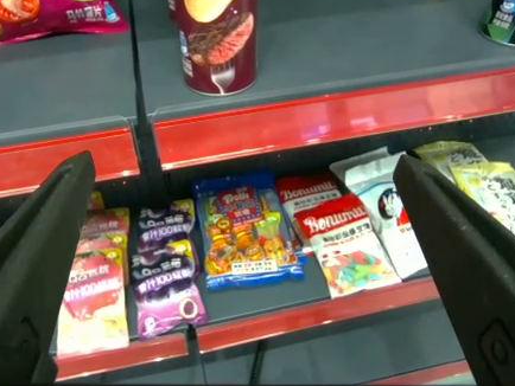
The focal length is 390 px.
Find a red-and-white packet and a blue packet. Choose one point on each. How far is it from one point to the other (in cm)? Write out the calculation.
Red-and-white packet: at (335, 224), depth ≈ 67.8 cm
Blue packet: at (250, 258), depth ≈ 64.9 cm
Offset in the image plane ≈ 16.0 cm
Depth offset = 67.8 − 64.9 = 2.9 cm
Total distance = √(offset in the image plane² + depth offset²) = √(16.0² + 2.9²) = 16.3 cm
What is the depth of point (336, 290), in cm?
63.9
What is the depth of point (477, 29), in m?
0.383
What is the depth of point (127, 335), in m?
0.598
